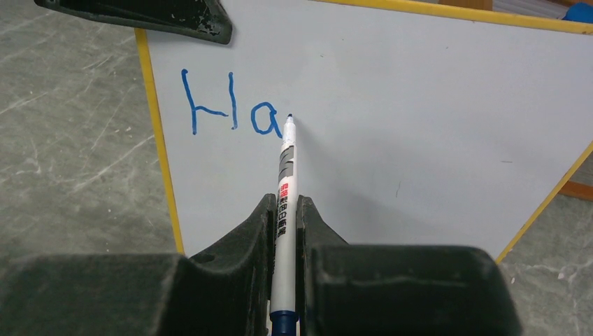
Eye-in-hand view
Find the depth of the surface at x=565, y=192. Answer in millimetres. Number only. 433
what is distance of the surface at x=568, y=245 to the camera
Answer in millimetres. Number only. 425
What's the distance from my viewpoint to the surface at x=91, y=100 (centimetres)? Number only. 38.3
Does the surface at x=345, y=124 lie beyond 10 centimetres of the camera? yes
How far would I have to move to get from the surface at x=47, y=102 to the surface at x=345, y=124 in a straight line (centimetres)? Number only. 38.4
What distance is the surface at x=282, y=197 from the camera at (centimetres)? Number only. 14.5
